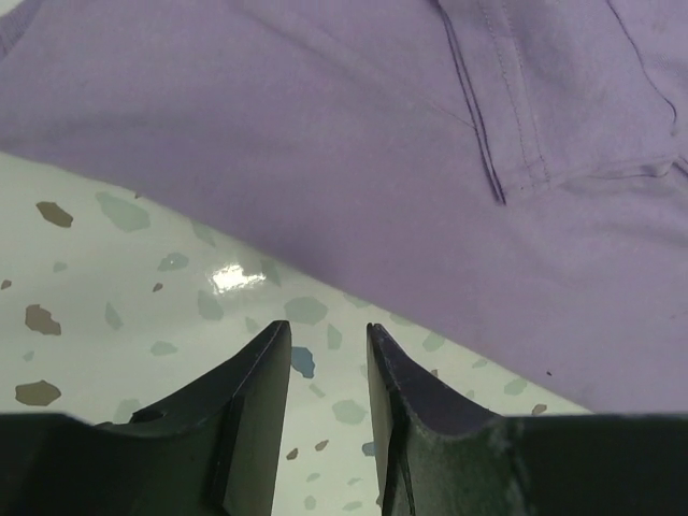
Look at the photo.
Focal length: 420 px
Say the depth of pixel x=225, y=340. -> roughly 199 mm
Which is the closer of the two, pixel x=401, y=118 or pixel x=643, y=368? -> pixel x=401, y=118
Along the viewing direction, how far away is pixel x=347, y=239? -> roughly 189 mm
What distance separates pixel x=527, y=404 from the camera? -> roughly 240 mm
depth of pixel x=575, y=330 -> roughly 226 mm
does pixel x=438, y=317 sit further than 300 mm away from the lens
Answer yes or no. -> no
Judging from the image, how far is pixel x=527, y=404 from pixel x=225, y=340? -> roughly 173 mm
